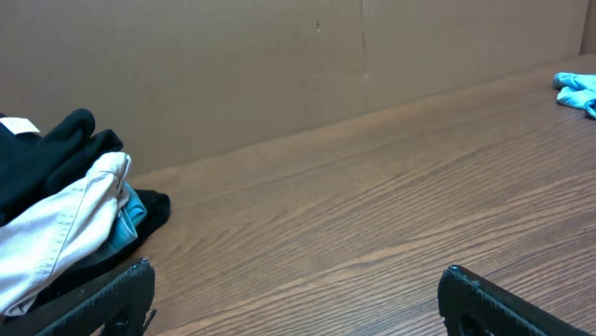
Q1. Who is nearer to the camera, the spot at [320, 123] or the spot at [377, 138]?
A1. The spot at [377, 138]

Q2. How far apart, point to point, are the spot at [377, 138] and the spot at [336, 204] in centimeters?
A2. 21.3 centimeters

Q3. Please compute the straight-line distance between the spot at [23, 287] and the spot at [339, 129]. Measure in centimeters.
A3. 52.6 centimeters

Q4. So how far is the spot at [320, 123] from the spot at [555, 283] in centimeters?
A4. 47.9 centimeters

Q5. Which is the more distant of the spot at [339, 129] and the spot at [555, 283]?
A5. The spot at [339, 129]

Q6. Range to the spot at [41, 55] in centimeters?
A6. 46.2 centimeters

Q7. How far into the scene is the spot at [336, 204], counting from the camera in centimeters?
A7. 41.3 centimeters

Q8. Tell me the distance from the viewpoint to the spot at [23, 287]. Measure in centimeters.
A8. 26.0 centimeters

